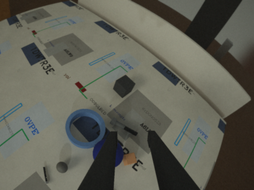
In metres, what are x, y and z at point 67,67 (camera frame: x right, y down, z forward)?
(-0.193, -0.089, 0.412)

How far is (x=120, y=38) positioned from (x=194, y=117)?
1.501 feet

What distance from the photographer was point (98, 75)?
1.415 feet

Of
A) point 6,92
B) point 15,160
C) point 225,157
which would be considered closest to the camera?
point 15,160

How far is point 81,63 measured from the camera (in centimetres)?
43.7

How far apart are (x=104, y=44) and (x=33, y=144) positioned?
0.444 metres

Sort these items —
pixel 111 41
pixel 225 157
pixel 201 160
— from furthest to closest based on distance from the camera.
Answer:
pixel 225 157 > pixel 111 41 > pixel 201 160

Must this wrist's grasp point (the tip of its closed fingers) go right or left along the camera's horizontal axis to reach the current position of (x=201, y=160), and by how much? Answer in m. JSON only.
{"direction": "right", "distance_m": 0.231}

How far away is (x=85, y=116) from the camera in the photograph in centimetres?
34.3

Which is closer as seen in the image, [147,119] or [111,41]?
[147,119]

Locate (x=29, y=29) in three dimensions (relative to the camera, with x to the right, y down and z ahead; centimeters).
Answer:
(-43.7, -29.3, 46.5)

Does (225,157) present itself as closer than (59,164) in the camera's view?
No

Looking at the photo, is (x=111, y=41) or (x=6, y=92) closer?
(x=6, y=92)

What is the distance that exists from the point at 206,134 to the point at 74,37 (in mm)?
633

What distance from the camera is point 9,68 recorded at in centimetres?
33.7

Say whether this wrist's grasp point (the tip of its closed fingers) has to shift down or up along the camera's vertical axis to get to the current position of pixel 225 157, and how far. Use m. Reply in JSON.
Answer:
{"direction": "down", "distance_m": 0.628}

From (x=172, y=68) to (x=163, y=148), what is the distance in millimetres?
583

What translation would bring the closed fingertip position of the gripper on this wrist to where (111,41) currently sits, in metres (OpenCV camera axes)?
(-0.074, -0.280, 0.404)

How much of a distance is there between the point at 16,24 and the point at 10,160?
2.047 ft

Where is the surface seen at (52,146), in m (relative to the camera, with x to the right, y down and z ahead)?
(-0.172, 0.120, 0.274)

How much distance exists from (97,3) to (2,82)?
69.0cm

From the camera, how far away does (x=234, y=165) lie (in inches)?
42.82

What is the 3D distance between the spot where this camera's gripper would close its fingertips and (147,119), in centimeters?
24.5

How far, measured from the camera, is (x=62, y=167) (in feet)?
0.769

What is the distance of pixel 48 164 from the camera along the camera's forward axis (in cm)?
24.7

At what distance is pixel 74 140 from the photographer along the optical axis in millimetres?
278

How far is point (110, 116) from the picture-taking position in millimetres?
364
